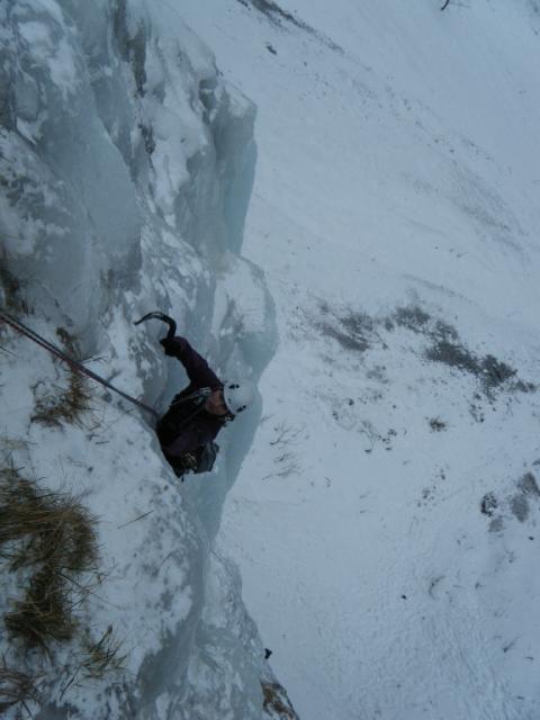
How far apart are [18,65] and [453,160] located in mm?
19679

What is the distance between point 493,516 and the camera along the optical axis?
11.6 metres

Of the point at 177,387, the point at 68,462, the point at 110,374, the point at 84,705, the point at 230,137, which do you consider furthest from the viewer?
the point at 230,137

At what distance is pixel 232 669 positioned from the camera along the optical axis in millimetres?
4527

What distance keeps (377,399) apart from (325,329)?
6.92 ft

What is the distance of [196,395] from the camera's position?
15.2 feet

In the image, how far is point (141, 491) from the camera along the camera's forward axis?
143 inches

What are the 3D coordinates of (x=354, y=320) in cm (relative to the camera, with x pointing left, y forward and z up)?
(-221, 1294, 104)

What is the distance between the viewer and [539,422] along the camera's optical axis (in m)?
14.3

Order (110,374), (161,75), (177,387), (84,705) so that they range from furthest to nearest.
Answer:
(161,75) > (177,387) > (110,374) > (84,705)

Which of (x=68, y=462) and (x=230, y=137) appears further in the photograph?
(x=230, y=137)

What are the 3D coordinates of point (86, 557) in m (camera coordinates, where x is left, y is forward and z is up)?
(1.13, 3.06, -1.21)

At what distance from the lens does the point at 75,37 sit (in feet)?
15.3

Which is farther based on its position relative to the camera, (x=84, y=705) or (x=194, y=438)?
(x=194, y=438)

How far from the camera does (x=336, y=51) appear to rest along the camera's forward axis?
20141 millimetres

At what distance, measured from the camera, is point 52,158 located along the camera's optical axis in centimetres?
398

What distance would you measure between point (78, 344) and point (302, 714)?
23.2 feet

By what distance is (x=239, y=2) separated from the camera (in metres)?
17.2

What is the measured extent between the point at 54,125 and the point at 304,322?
8.36 meters

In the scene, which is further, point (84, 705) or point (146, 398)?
point (146, 398)

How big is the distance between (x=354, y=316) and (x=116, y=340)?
944 centimetres

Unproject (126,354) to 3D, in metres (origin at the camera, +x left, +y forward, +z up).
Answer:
(1.24, 4.30, 0.04)

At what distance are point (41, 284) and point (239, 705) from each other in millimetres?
3854
